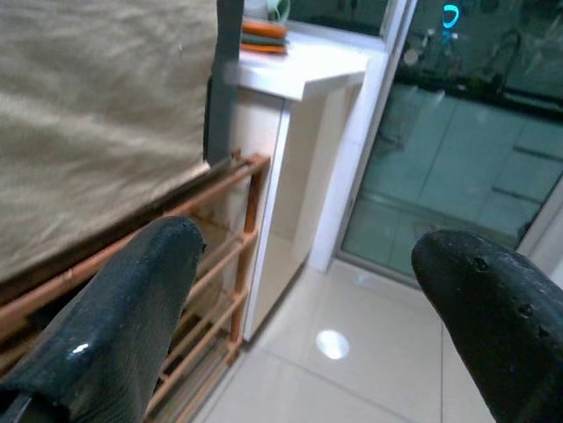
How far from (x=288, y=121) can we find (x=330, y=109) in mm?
262

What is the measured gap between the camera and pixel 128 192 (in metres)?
0.394

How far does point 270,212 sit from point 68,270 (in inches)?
17.88

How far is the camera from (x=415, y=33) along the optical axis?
1.182 metres

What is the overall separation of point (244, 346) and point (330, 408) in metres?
0.274

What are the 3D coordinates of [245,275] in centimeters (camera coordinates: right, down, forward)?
(-7.7, 15.7, 82.8)

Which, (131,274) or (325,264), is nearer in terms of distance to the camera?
(131,274)

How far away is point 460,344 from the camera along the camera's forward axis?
8.4 centimetres

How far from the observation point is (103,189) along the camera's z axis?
14.23 inches

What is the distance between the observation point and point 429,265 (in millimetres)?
93

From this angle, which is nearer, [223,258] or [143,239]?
[143,239]

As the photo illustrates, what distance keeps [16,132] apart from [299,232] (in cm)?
80.7

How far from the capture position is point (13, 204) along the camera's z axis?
11.22 inches

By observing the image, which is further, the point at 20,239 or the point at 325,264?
the point at 325,264

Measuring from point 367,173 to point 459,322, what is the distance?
1.350 meters

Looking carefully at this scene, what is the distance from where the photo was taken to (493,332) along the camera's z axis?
0.071 meters

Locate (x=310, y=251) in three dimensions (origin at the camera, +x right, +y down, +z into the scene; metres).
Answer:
(0.111, 0.154, 1.257)

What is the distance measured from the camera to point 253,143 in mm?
709

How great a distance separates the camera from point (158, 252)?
75 mm

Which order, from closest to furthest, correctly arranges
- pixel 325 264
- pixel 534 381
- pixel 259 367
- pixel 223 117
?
pixel 534 381
pixel 223 117
pixel 259 367
pixel 325 264

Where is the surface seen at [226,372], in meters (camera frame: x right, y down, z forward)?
(-0.137, 0.429, 0.921)

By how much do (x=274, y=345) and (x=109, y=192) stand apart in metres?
0.769

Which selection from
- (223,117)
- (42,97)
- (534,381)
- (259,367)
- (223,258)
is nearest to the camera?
(534,381)
